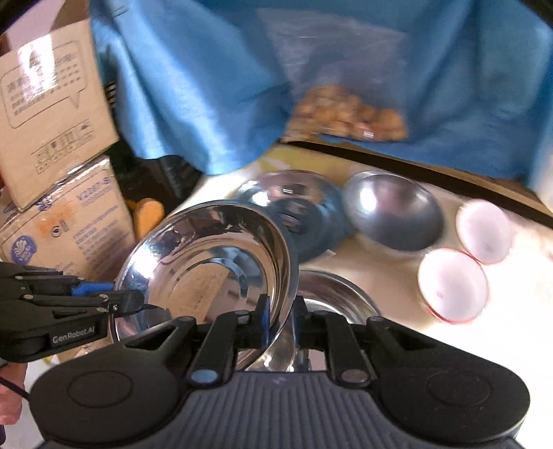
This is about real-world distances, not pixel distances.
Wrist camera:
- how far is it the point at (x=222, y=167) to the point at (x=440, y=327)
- Roughly 35.2 cm.
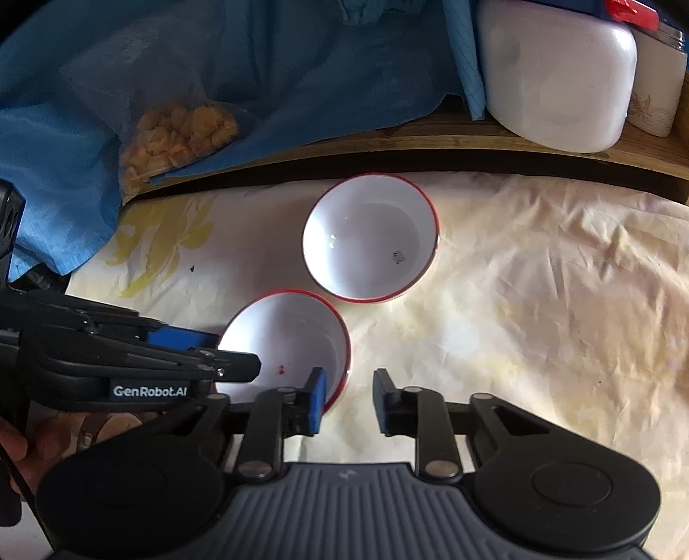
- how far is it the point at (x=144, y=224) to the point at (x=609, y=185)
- Roughly 46.8 cm.
